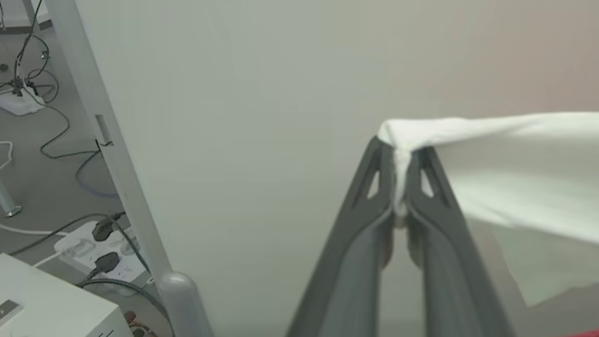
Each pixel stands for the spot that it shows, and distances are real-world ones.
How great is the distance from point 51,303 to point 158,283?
0.169 meters

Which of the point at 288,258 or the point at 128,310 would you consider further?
the point at 128,310

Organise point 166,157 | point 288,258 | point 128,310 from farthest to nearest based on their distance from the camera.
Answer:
1. point 128,310
2. point 288,258
3. point 166,157

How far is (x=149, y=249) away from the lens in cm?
46.6

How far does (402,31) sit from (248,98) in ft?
0.441

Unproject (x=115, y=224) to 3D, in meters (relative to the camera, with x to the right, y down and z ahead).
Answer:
(-0.336, 0.101, 0.850)

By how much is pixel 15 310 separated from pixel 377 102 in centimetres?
51.2

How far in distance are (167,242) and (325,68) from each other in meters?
0.262

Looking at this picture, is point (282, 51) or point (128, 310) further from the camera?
point (128, 310)

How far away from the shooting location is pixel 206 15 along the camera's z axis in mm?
302

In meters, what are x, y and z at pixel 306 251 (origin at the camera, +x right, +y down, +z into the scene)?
(0.009, 0.082, 0.421)

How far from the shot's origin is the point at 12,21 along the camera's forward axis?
188.3 cm

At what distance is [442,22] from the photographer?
0.262 metres

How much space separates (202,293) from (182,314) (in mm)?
32

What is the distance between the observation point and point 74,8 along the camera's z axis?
12.87 inches

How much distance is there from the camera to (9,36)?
1.975 metres

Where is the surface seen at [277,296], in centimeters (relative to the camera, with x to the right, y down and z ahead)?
(-2.1, 13.7, 47.0)

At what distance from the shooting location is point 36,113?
1.371 meters

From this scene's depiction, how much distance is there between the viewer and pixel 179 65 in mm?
332

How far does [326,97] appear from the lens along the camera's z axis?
0.317 metres

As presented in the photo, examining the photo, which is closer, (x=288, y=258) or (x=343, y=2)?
(x=343, y=2)

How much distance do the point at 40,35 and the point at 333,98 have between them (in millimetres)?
1879

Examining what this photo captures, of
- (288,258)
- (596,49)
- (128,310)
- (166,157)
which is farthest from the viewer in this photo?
(128,310)
